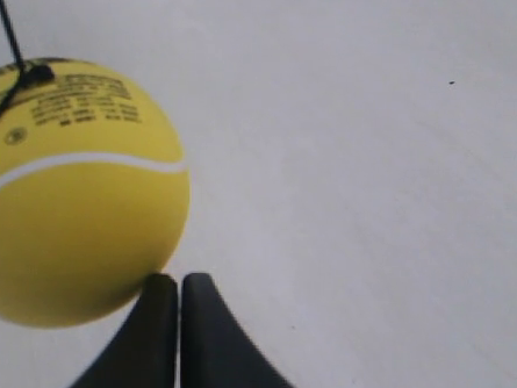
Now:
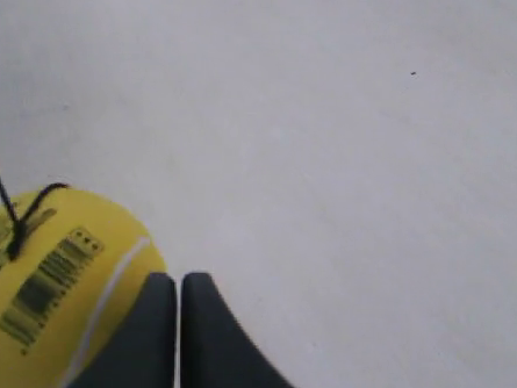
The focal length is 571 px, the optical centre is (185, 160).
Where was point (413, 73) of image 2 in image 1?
[450, 83]
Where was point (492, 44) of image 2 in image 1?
out of view
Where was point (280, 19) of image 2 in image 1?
[310, 17]
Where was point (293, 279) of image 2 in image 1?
[332, 309]
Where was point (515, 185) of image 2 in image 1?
out of view
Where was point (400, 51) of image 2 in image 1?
[439, 59]
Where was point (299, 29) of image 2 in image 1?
[330, 29]
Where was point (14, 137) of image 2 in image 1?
hidden
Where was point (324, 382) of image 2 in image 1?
out of view
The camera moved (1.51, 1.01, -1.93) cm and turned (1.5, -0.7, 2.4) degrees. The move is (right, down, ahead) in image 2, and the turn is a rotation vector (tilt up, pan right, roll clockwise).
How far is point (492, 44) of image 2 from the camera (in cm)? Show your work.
In image 1: out of view, so can't triangulate
Depth ≈ 32.0 cm
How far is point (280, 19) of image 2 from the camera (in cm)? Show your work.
In image 1: (310, 17)
Lens distortion: small
Corrected for the turn = (310, 17) rotated by (-1.5, 0.7, -2.4) degrees = (311, 27)
Disparity in x = 311 - 280 = 31 px
Pixels from centre = 311 - 185 = 126 px
Depth = (focal length * move right - pixels from centre * move ahead) / disparity = (571 * 1.51 - 126 * (-1.93)) / 31 = (862.21 - (-243.18)) / 31 = 1105.39 / 31 = 35.7 cm
